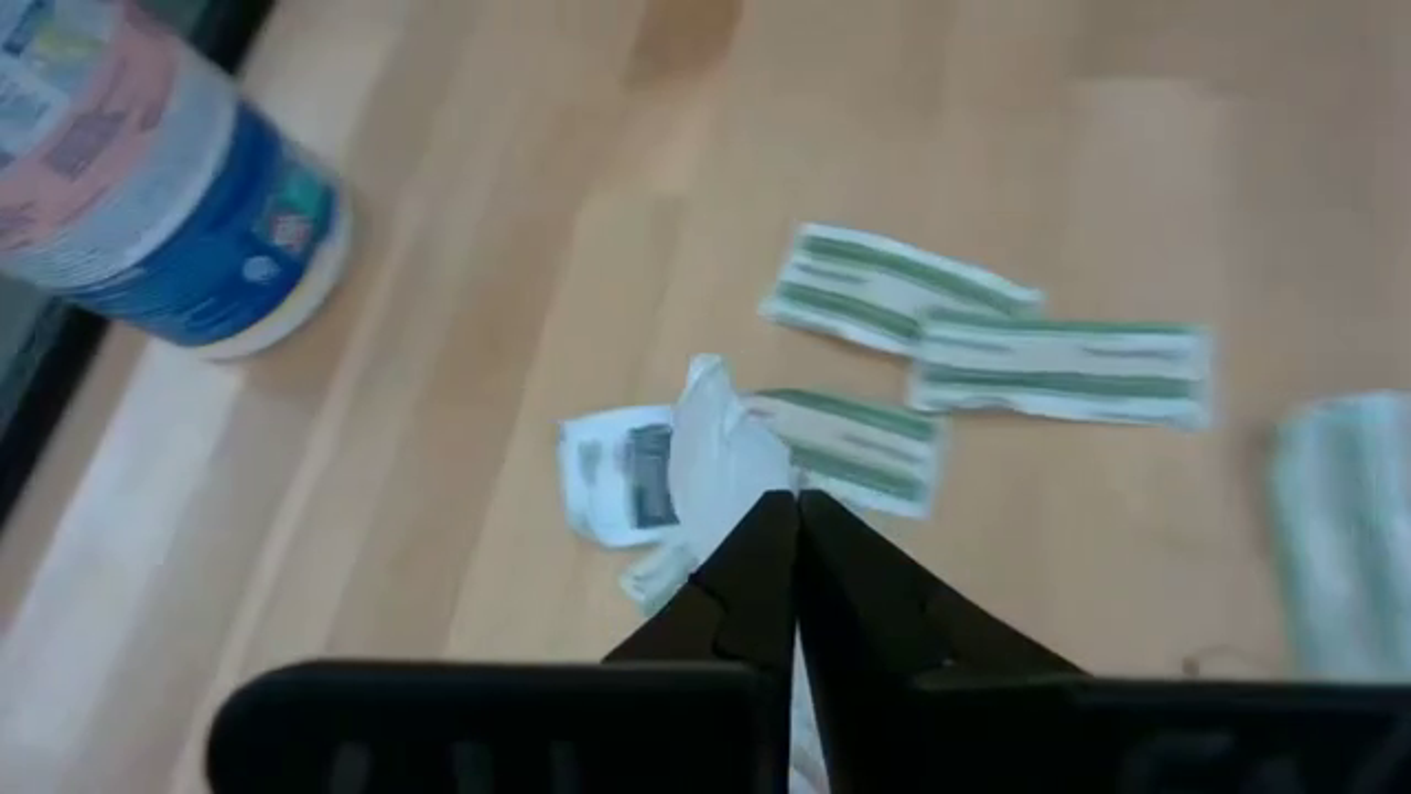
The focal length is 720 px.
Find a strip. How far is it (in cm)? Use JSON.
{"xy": [1118, 373], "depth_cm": 22.4}
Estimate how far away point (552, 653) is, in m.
0.239
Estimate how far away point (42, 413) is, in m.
0.332
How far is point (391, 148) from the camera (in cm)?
34.2
